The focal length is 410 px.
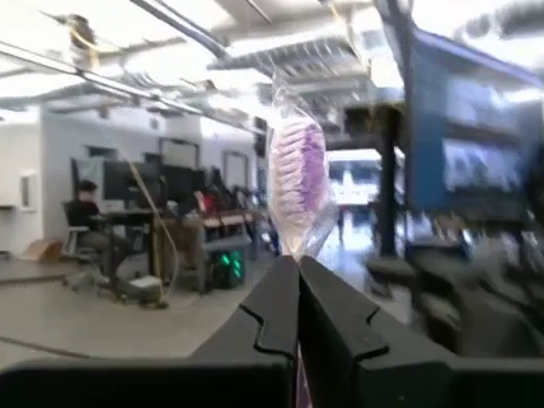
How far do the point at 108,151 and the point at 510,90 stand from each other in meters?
5.438

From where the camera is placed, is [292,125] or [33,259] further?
[33,259]

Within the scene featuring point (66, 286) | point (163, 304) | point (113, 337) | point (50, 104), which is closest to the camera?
point (113, 337)

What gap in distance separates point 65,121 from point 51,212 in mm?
1297

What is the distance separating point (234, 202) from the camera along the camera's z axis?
17.954ft

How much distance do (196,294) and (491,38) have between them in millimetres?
3861

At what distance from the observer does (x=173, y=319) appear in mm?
3629

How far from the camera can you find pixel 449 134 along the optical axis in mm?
978

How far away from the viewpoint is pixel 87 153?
565.3 cm

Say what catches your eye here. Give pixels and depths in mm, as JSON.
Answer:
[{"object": "pink toothbrush", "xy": [296, 182], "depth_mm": 111}]

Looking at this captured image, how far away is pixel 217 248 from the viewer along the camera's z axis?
4.697 m

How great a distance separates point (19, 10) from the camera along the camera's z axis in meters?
3.697

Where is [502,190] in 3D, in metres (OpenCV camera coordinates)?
(0.616, -0.038, 1.122)

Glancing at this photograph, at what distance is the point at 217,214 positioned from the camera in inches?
198.45

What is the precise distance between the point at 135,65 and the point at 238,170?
1.948 m

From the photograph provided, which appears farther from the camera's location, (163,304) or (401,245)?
(163,304)

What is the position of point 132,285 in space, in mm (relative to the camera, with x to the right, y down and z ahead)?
(-1427, 831, 4159)

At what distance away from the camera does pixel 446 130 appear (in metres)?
0.971
